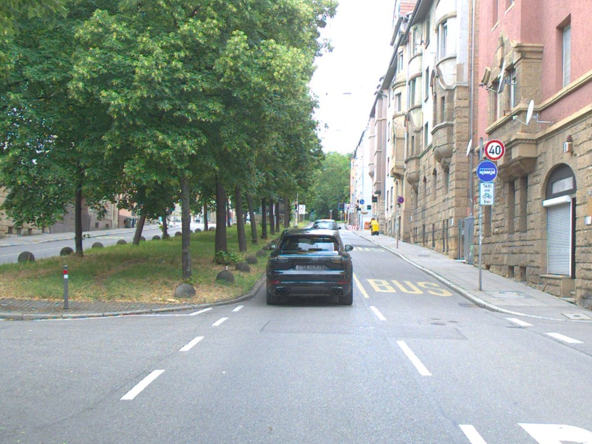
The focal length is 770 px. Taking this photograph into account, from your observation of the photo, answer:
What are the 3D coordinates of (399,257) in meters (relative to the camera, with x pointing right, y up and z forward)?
(5.11, -1.70, 37.89)

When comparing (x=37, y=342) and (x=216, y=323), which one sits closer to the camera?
(x=37, y=342)

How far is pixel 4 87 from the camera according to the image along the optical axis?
708 inches

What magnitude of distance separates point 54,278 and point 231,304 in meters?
4.52

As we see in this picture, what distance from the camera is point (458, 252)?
3673cm

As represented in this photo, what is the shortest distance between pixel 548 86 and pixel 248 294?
35.0 feet

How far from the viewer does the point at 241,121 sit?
19845mm

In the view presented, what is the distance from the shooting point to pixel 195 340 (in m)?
11.1

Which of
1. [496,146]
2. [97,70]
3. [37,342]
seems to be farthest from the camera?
[496,146]

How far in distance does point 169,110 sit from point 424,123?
111ft

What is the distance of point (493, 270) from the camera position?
28.4m

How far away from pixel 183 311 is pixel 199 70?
23.0ft

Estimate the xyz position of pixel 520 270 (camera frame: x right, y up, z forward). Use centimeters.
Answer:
(731, -149, 2468)

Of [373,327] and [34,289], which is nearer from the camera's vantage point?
[373,327]

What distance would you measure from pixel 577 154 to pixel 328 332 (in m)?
10.3

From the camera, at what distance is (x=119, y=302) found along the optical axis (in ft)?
56.5

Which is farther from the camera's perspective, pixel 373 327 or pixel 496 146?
pixel 496 146

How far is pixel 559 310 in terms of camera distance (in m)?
18.0

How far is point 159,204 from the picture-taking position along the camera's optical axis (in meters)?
24.2

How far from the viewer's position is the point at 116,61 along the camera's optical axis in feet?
54.5

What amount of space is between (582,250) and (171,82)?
1065cm

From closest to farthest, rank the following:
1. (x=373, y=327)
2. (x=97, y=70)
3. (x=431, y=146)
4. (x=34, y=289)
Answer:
(x=373, y=327), (x=97, y=70), (x=34, y=289), (x=431, y=146)

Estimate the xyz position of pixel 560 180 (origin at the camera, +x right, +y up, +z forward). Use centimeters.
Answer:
(741, 112, 2122)
